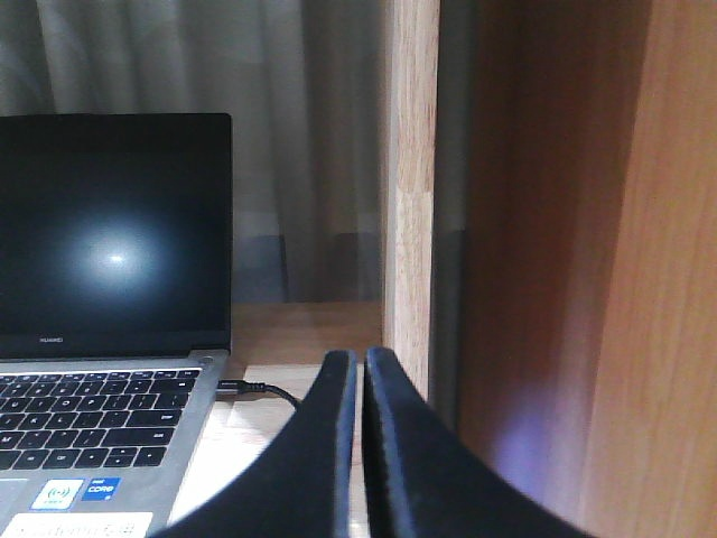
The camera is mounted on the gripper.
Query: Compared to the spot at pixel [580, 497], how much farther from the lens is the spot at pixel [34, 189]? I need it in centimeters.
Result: 11.5 centimetres
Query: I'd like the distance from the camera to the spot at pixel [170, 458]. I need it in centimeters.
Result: 36.1 centimetres
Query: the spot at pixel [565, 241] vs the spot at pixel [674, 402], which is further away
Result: the spot at pixel [565, 241]
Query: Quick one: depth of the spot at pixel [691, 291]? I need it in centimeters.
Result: 27.7 centimetres
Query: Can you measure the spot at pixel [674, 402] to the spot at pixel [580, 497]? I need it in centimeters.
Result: 13.5 centimetres
